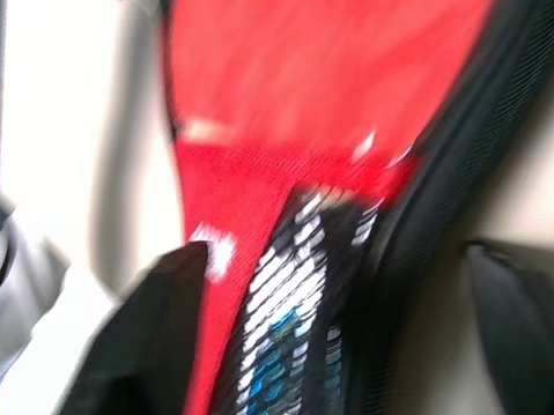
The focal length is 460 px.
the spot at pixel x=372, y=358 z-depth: 12.0 centimetres
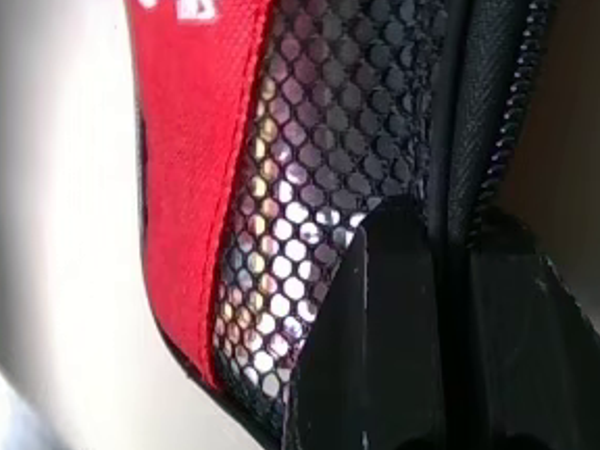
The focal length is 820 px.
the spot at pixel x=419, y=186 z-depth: 11.9 centimetres
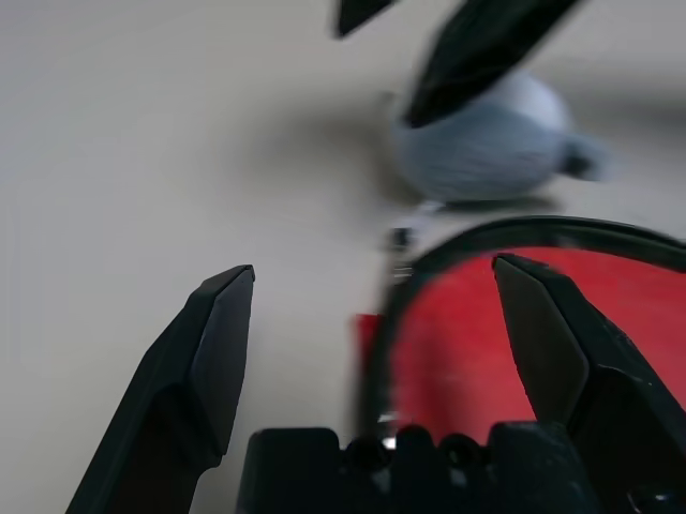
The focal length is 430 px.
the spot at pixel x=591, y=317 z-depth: 8.4 centimetres
